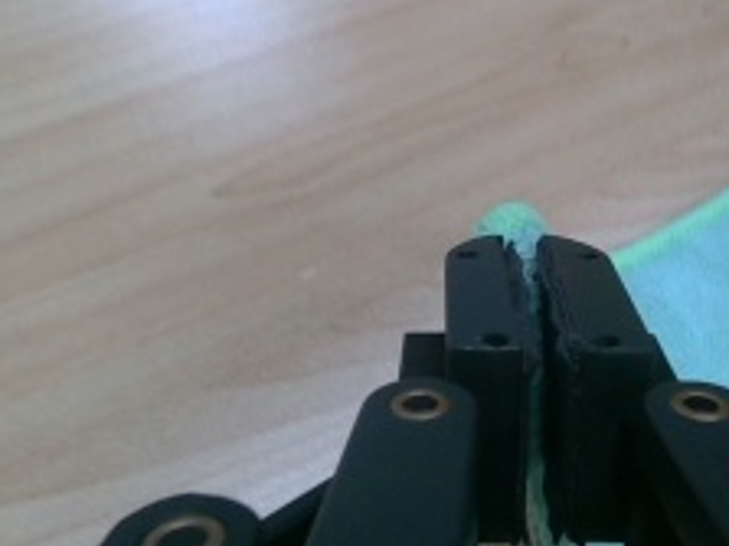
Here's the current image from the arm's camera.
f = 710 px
- the depth at point 632,106?
- Looks like 234 mm.
- Does point 475,145 sit beyond the 400 mm mark from the camera?
- No
- distance from camera to point 622,436?
- 80 mm from the camera.
- Give me the direct distance from point 590,390 to point 622,436.
- Approximately 7 mm.
- Does the camera see point 590,390 from a shorter distance than point 400,148?
- Yes
- Check if point 364,358 is closer to camera than point 109,44.
- Yes
